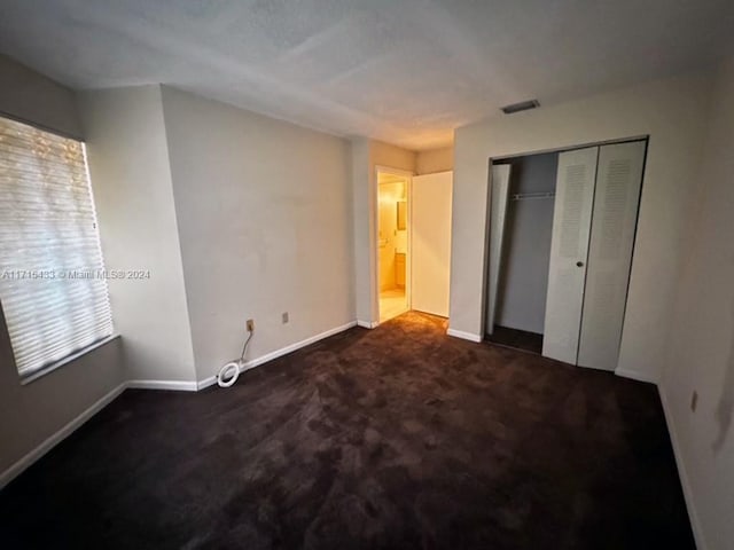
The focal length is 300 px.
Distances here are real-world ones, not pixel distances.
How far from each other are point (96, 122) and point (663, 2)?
3485 millimetres

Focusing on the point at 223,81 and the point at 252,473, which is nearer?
the point at 252,473

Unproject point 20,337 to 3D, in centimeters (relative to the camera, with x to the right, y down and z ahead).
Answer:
(-211, 38, 185)

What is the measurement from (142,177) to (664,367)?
171 inches

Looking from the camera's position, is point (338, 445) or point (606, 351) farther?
point (606, 351)

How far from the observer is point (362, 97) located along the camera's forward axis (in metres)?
2.43

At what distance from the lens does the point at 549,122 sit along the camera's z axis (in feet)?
8.99

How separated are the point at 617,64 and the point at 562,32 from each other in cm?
72

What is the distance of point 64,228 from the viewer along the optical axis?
2146 mm

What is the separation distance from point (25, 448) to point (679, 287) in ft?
14.9

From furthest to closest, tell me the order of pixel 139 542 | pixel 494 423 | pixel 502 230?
pixel 502 230, pixel 494 423, pixel 139 542

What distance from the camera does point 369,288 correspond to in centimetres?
391

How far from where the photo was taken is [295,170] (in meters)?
3.14

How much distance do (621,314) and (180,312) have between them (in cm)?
376

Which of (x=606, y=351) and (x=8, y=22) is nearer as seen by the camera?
(x=8, y=22)

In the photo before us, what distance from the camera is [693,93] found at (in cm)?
216

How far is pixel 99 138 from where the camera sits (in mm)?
2275

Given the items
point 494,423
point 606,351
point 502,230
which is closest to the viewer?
point 494,423

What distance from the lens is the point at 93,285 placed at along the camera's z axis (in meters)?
2.37

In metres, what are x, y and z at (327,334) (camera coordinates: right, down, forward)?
(-0.49, 0.72, 3.72)

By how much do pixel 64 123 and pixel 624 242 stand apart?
14.5 ft

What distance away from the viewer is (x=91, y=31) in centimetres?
156

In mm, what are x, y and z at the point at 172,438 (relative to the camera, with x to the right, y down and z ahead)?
(-1311, 1102, 2045)
